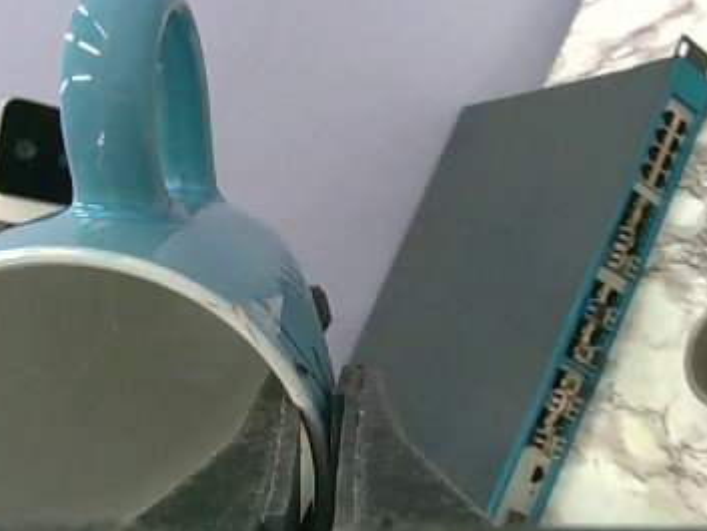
Which is at a greater distance from the camera, pixel (53, 325) or pixel (283, 495)? Tell me briefly. Pixel (53, 325) is further away.
Quick one: pixel (407, 51) nearer the lens than pixel (91, 171)? Answer yes or no. No
Work out how far pixel (547, 463) is from the camera's viewpoint. Tell me briefly. I'd estimate 20.7 inches.
How far into the scene is pixel (95, 173), counting from the camera? Tell me briefly. Around 4.9 inches.
What's the spatial distance between pixel (95, 173) and pixel (53, 325)? Tell me briefly. The distance is about 2.0 inches.
How much distance separates the camera from pixel (161, 477)? Tell me briefly. It's about 7.0 inches away.
